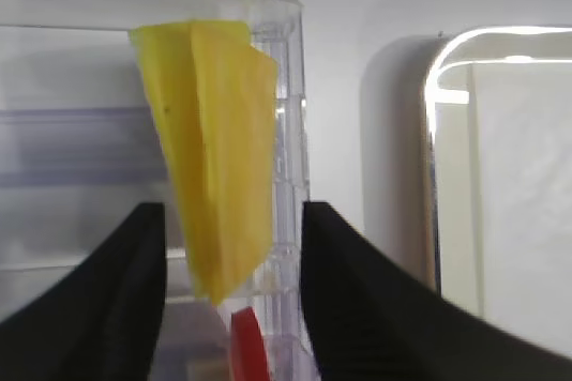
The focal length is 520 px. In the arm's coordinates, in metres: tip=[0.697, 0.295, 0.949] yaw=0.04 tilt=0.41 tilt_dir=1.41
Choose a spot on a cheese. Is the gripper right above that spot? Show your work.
Cheese: pixel (209, 149)
Going straight down, the gripper lands at: (222, 214)
Error right in the image ≈ -0.004 m
Error up in the image ≈ 0.020 m
Image right, in the arm's axes = (cos(yaw), sin(yaw)) = (cos(0.04), sin(0.04)) = (0.999, 0.040)
Image up, in the arm's axes = (-sin(yaw), cos(yaw)) = (-0.040, 0.999)
Move = error right × image right + error up × image up = -0.004 × (0.999, 0.040) + 0.020 × (-0.040, 0.999) = (-0.005, 0.020) m
Target = tip + move = (0.697, 0.295) + (-0.005, 0.020) = (0.692, 0.315) m
Length of the move = √((-0.005)² + 0.020²) = 0.021 m
Lined up (within 0.02 m)? 0.021 ≥ 0.02, so no
